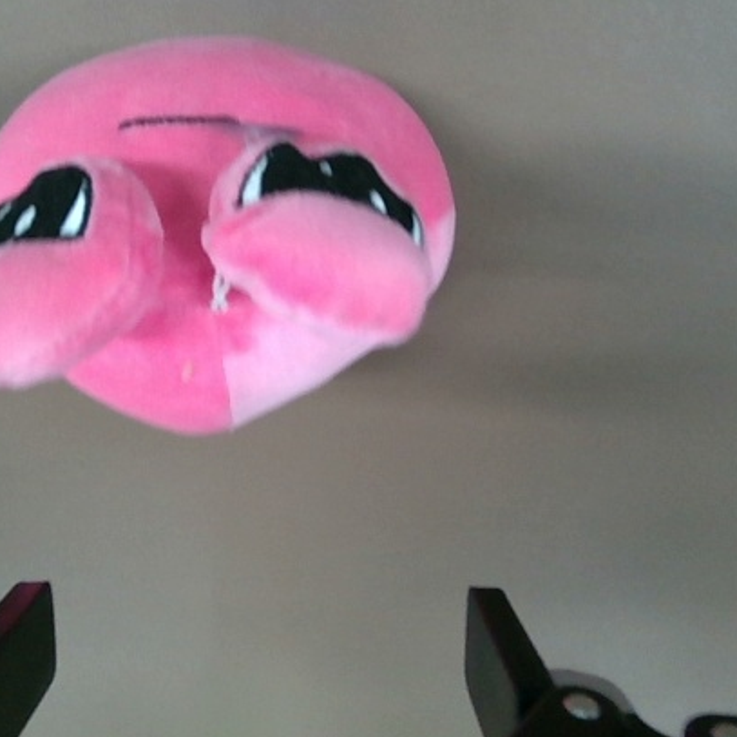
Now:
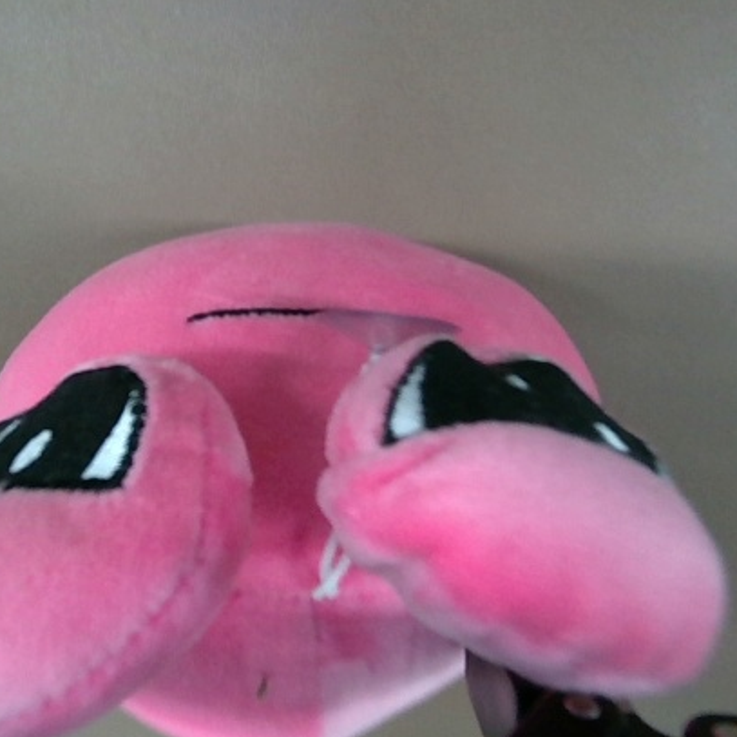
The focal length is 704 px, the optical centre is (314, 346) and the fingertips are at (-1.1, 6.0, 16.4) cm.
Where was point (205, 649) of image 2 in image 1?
[148, 349]
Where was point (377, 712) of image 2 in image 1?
[274, 393]
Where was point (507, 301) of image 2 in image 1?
[368, 103]
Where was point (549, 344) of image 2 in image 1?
[399, 137]
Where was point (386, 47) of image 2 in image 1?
out of view
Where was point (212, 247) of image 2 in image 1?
[135, 65]
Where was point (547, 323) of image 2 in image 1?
[403, 119]
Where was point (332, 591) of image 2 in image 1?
[222, 304]
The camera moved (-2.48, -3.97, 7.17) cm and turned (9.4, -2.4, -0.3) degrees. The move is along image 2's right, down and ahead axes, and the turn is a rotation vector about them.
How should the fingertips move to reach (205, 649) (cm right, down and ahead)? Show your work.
Same point in image 1: (148, 349)
Lens distortion: small
Corrected for the turn = (148, 349) rotated by (-9.4, 2.4, 0.3) degrees = (176, 464)
Parallax in y = 464 − 649 = -185 px
Pixels from centre = 464 − 346 = 118 px
Depth = (focal length × move down − pixels from centre × move ahead) / parallax = (704 × (-3.97) − 118 × 7.17) / (-185) = (-2794.88 − 846.06) / (-185) = -3640.94 / (-185) = 19.7 cm
Right of the camera = (x − centre x) × depth / focal length = (205 − 314) × 19.7 / 704 = -3.1 cm
Down from the camera = (y − centre y) × depth / focal length = (649 − 346) × 19.7 / 704 = 8.5 cm
Offset = (right, down, depth) − fingertips = (-3.1, 8.5, 19.7) − (-1.1, 6.0, 16.4) = (-2.0, 2.5, 3.3) cm
Would closing now pinch that exact spot? no
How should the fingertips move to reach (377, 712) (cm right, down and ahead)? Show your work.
Same point in image 1: (274, 393)
Lens distortion: small
Corrected for the turn = (274, 393) rotated by (-9.4, 2.4, 0.3) degrees = (302, 511)
Parallax in y = 511 − 712 = -201 px
Pixels from centre = 511 − 346 = 165 px
Depth = (focal length × move down − pixels from centre × move ahead) / parallax = (704 × (-3.97) − 165 × 7.17) / (-201) = (-2794.88 − 1183.05) / (-201) = -3977.93 / (-201) = 19.8 cm
Right of the camera = (x − centre x) × depth / focal length = (377 − 314) × 19.8 / 704 = 1.8 cm
Down from the camera = (y − centre y) × depth / focal length = (712 − 346) × 19.8 / 704 = 10.3 cm
Offset = (right, down, depth) − fingertips = (1.8, 10.3, 19.8) − (-1.1, 6.0, 16.4) = (2.9, 4.3, 3.4) cm
Would closing now pinch that exact spot? no
